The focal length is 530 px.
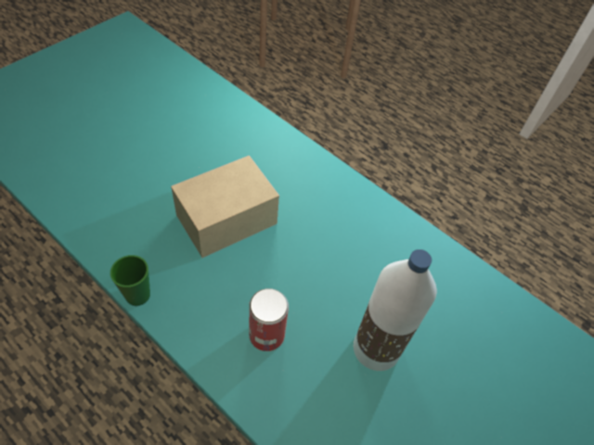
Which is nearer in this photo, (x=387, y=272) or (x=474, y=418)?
(x=387, y=272)

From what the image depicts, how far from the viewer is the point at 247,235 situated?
1.095 metres

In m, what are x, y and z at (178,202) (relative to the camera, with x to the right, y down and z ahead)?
(-0.233, -0.039, 1.041)

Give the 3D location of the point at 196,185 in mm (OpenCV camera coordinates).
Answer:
(-199, -73, 1047)

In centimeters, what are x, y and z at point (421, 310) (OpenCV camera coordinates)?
(18.1, 12.7, 76.6)

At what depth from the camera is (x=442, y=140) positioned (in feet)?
7.361

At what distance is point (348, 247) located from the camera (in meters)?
1.105

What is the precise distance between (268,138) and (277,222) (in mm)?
256

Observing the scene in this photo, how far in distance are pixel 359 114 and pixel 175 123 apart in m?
1.189

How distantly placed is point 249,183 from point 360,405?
0.470 m

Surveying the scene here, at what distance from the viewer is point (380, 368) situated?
0.942 m

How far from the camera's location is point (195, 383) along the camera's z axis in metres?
0.924

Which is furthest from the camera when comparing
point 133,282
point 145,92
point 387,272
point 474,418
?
point 145,92

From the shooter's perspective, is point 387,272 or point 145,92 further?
point 145,92

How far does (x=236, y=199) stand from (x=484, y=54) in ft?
6.796

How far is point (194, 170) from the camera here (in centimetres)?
119.9

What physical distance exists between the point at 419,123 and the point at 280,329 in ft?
5.325

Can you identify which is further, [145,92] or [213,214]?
[145,92]

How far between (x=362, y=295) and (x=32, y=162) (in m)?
0.782

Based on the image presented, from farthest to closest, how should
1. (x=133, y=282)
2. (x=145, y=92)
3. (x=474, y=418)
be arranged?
(x=145, y=92), (x=133, y=282), (x=474, y=418)

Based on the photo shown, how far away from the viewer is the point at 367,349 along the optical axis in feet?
2.977

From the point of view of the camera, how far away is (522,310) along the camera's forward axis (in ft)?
3.438

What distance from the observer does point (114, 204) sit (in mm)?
1126
